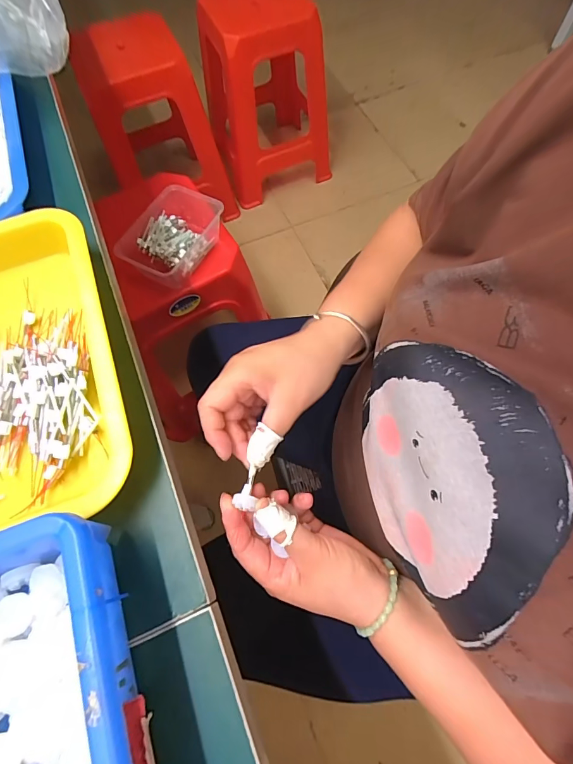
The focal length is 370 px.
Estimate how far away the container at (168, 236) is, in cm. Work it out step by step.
Endpoints: (204, 194), (143, 272)
Actual span ≈ 16.8 cm
Span in the image = sqrt((204 - 143)^2 + (272 - 194)^2) = 99 px
Distance from the camera = focal length * actual span / span in the image = 370 * 16.8 / 99 = 62.8 cm
